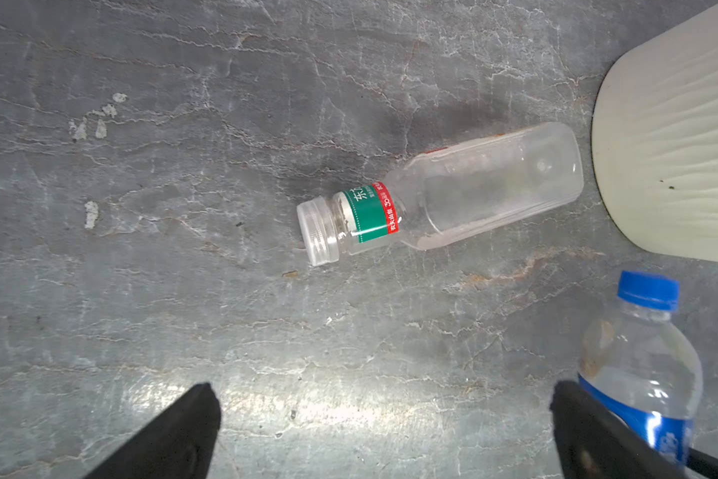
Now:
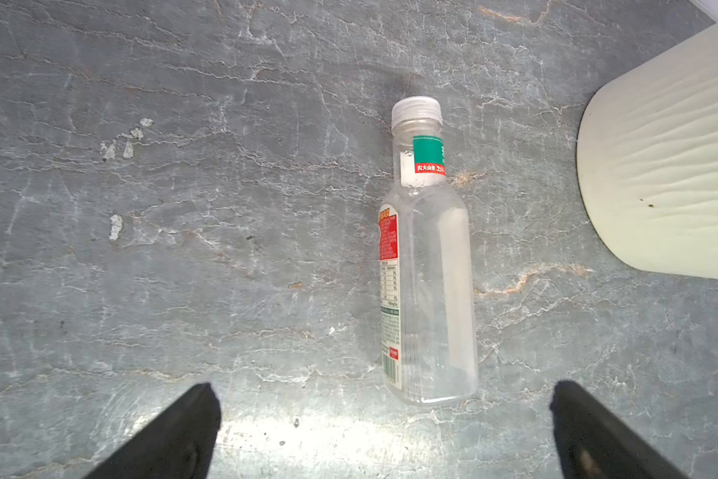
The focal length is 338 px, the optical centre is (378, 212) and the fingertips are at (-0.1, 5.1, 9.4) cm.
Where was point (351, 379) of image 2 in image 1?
[349, 370]
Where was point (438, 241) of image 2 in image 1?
[442, 225]
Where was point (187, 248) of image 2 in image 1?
[171, 236]
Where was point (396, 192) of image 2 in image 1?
[398, 173]
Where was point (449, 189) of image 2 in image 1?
[454, 169]
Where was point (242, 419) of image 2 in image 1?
[236, 413]
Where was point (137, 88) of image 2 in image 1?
[107, 58]
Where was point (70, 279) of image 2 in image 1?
[44, 271]
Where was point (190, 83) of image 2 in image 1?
[167, 53]
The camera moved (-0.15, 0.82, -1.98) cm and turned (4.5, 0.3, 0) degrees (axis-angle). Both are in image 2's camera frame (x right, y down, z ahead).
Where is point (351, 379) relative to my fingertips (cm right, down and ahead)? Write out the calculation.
In image 1: (349, 370)
Lens distortion: small
Corrected for the turn = (349, 370) rotated by (-4.5, -0.3, 0) degrees = (346, 404)
Parallax in y = 404 - 379 = 25 px
Pixels from centre = 404 - 212 = 192 px
Depth = (focal length * move down - pixels from centre * move ahead) / parallax = (338 * 0.82 - 192 * (-1.98)) / 25 = (277.16 - (-380.16)) / 25 = 657.32 / 25 = 26.3 cm
Right of the camera ≈ -2.1 cm
Down from the camera ≈ 12.1 cm
From the fingertips = (right, down, depth) - fingertips = (-2.1, 12.1, 26.3) - (-0.1, 5.1, 9.4) = (-2.0, 7.0, 16.9) cm
Between the fingers? no
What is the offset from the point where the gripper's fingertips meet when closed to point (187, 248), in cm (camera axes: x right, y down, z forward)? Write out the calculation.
In image 1: (171, 236)
Lens distortion: small
Corrected for the turn = (171, 236) rotated by (-4.5, -0.3, 0) degrees = (167, 263)
Parallax in x = 167 - 187 = -20 px
Pixels from centre = 167 - 378 = -211 px
Depth = (focal length * move right - pixels from centre * move ahead) / parallax = (338 * (-0.15) - (-211) * (-1.98)) / (-20) = (-50.7 - 417.78) / (-20) = -468.48 / (-20) = 23.4 cm
Right of the camera ≈ -13.2 cm
Down from the camera ≈ 2.3 cm
From the fingertips = (right, down, depth) - fingertips = (-13.2, 2.3, 23.4) - (-0.1, 5.1, 9.4) = (-13.1, -2.8, 14.0) cm
Between the fingers? no
